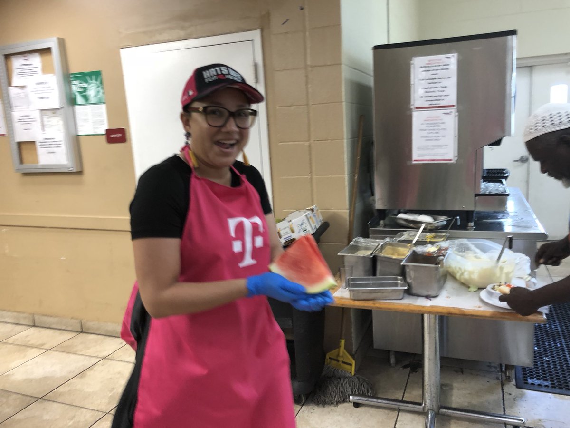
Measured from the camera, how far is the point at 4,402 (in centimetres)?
279

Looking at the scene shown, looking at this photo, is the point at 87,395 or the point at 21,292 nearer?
the point at 87,395

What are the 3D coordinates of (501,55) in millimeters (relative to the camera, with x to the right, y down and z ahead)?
(1137, -831, 2340)

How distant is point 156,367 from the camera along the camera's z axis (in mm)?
1290

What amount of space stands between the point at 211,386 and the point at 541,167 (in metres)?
1.62

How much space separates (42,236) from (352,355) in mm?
2706

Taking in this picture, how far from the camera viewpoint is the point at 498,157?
210 inches

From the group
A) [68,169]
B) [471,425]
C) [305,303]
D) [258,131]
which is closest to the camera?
[305,303]

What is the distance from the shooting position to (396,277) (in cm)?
205

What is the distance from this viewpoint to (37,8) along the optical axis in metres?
3.34

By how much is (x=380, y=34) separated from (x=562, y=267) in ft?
10.2

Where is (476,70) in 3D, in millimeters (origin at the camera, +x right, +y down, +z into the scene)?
(1032, -773, 2408)

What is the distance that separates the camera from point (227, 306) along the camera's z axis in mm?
1268

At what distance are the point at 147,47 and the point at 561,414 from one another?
3.30 m

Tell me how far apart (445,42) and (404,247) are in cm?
114

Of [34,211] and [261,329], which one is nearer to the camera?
[261,329]

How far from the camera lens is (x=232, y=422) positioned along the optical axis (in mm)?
1285

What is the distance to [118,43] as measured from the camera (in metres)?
3.14

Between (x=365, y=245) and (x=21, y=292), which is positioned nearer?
(x=365, y=245)

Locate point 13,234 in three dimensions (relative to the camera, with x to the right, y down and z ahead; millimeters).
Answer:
(-2337, 178, 3840)

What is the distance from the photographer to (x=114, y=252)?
3.50 meters

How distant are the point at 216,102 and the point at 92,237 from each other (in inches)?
108

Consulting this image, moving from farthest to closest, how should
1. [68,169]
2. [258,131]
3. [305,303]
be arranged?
[68,169]
[258,131]
[305,303]
